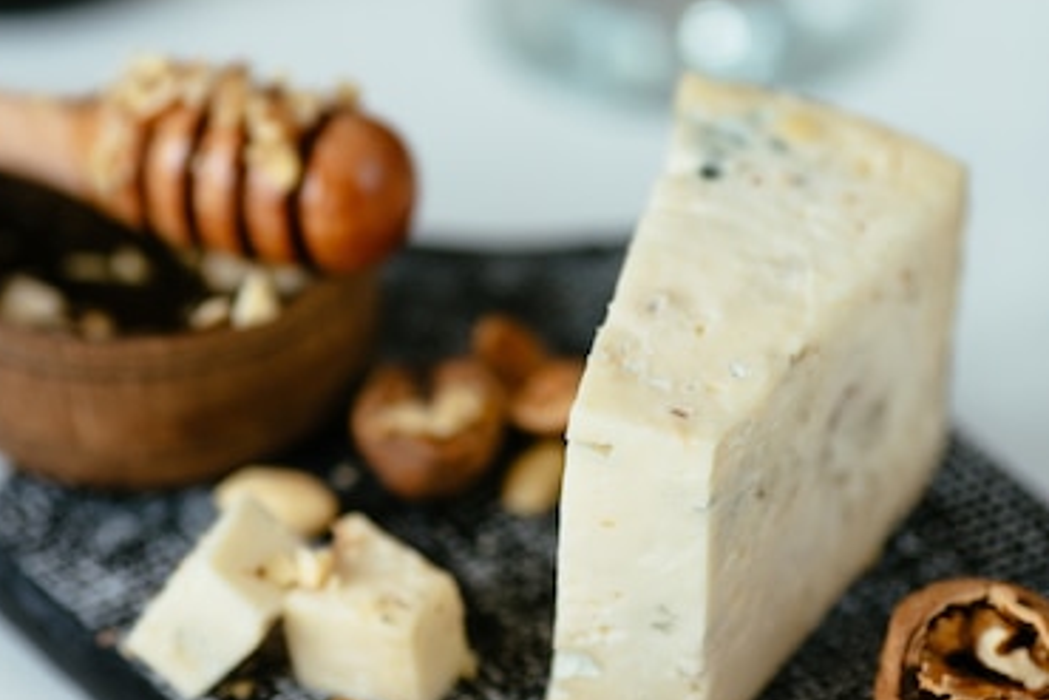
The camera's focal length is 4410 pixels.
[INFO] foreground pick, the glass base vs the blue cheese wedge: the blue cheese wedge
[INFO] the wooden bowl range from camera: 30.6 inches
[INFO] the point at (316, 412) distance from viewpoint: 31.6 inches
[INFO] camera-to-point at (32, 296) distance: 31.8 inches
